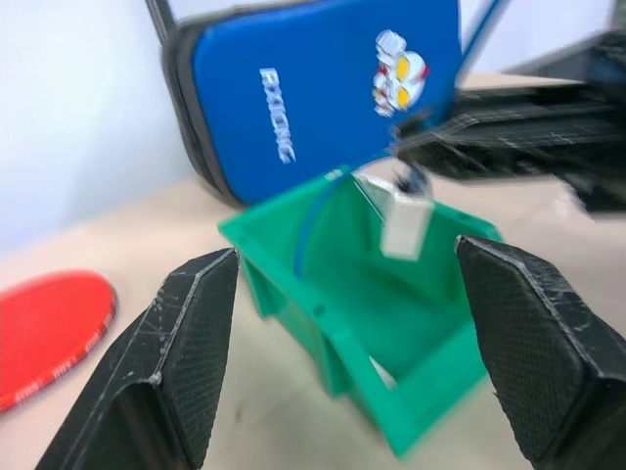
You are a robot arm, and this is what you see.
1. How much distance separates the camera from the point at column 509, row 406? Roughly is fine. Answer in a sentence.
The distance between the lens and the point at column 509, row 406 is 8 centimetres.
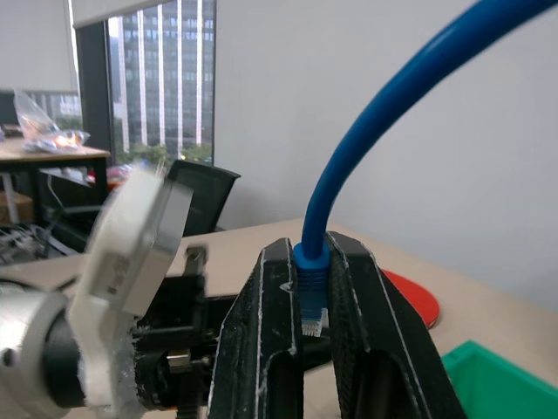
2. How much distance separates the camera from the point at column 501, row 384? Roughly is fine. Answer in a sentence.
The distance between the lens and the point at column 501, row 384 is 28 centimetres.
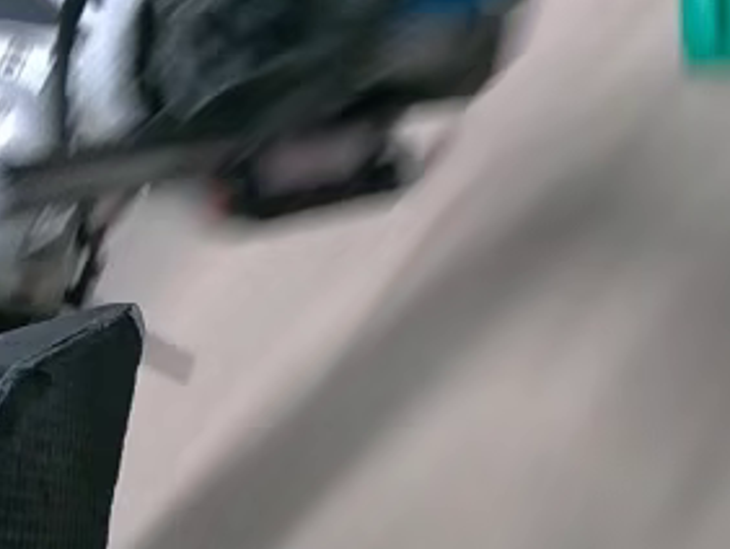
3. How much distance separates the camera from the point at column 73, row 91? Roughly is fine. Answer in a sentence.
The distance between the lens and the point at column 73, row 91 is 27 centimetres.
